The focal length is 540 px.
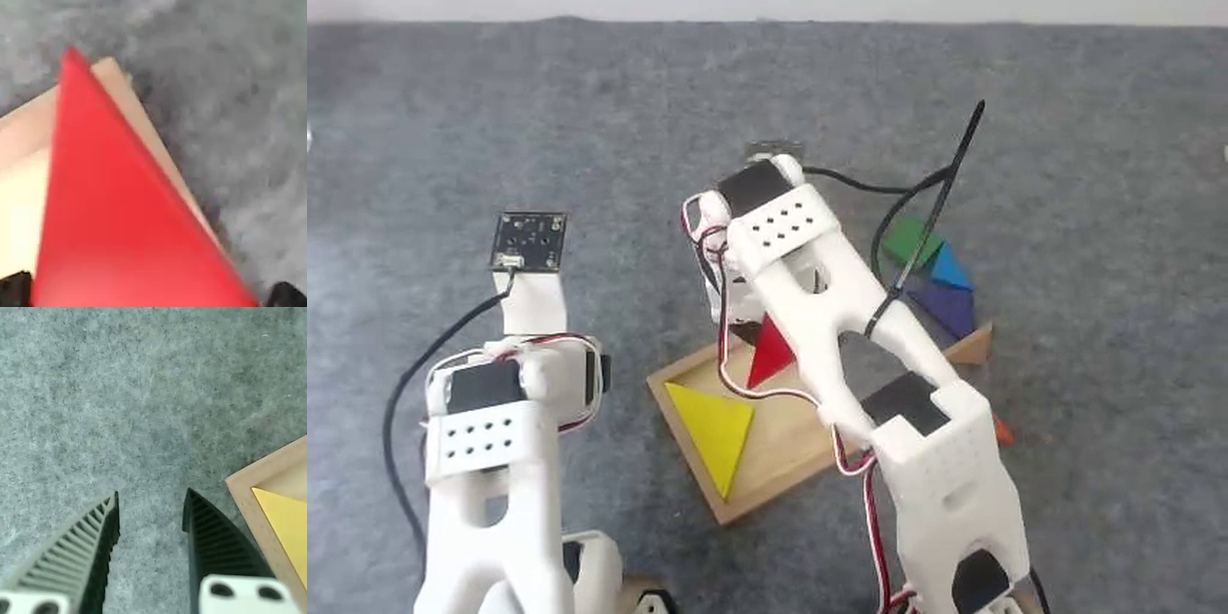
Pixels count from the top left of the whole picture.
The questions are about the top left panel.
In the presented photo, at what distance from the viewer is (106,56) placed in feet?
0.459

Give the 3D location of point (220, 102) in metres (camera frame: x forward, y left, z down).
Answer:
(0.150, -0.018, -0.013)

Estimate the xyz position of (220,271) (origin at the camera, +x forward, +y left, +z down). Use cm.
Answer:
(10.9, -1.4, 2.4)

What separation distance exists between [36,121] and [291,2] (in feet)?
0.229

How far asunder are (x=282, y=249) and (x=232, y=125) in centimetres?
4.7

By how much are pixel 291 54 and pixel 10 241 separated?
0.310 feet

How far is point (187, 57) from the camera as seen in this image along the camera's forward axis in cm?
14.3

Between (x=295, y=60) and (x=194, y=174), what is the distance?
0.040 meters

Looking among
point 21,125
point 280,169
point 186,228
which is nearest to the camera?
point 186,228

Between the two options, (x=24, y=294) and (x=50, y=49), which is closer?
(x=24, y=294)

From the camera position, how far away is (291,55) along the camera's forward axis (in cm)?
14.6

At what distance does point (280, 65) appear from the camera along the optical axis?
14.7cm

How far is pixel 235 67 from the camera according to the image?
0.146 meters

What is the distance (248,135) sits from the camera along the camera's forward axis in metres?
0.155

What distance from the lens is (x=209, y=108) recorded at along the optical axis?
150 millimetres

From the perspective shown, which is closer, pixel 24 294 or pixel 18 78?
pixel 24 294

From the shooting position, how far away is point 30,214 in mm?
155

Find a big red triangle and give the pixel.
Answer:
(117, 278)
